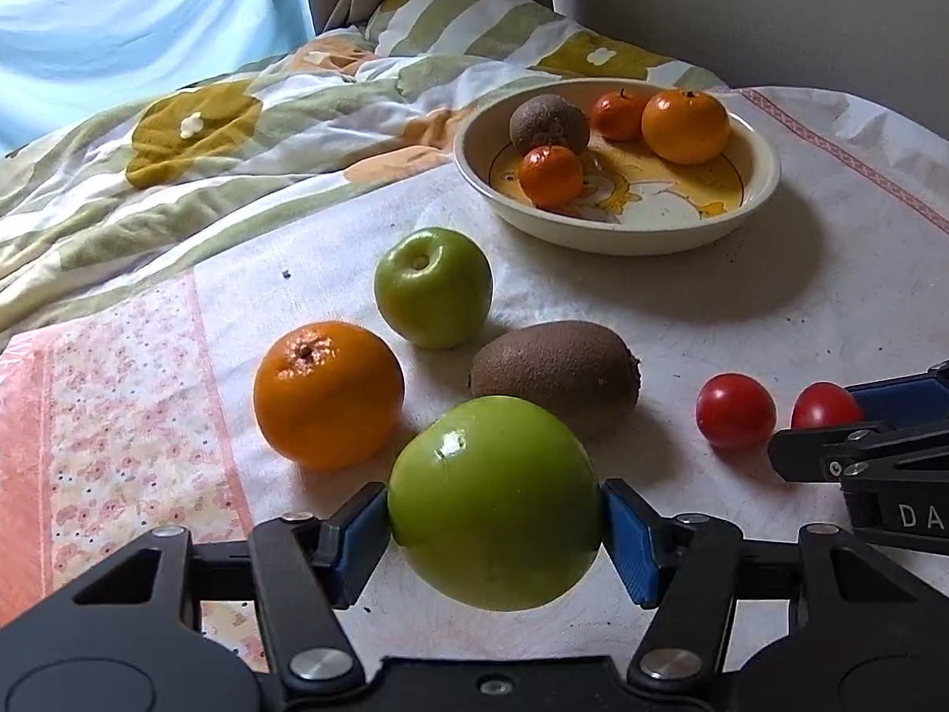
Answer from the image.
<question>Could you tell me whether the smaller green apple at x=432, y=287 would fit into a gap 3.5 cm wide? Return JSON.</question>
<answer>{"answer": false}</answer>
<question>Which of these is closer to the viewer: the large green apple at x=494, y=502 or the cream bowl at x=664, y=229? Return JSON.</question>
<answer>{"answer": "large green apple"}</answer>
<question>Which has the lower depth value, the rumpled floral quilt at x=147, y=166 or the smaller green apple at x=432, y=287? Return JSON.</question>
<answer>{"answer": "smaller green apple"}</answer>
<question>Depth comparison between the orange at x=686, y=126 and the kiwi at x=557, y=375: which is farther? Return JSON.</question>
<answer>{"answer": "orange"}</answer>
